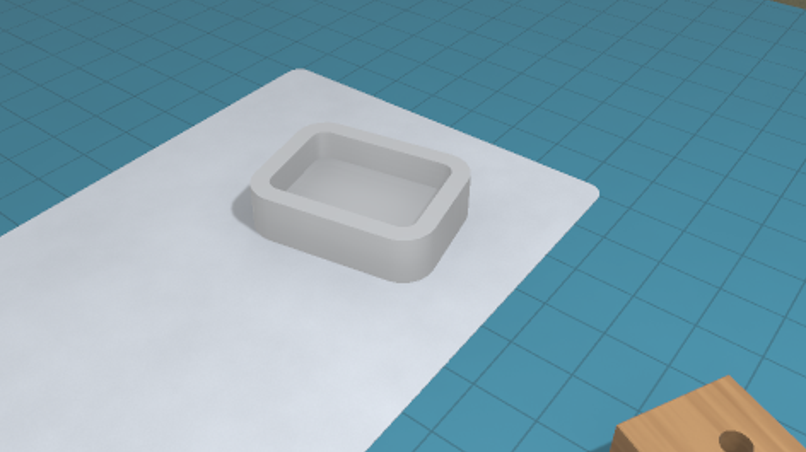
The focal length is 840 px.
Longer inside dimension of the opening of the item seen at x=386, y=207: 7.4 centimetres
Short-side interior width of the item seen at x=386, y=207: 5.2 centimetres
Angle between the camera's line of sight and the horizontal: 40 deg
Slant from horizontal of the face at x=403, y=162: 89 deg
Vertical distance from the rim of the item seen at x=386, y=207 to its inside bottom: 1.6 centimetres
